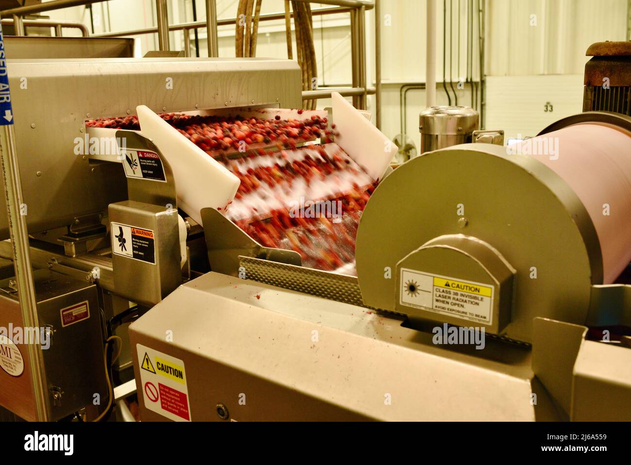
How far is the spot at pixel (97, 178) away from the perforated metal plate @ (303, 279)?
1.8 feet.
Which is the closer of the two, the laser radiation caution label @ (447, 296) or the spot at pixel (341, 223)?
The laser radiation caution label @ (447, 296).
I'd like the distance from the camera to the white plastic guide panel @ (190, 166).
5.5 feet.
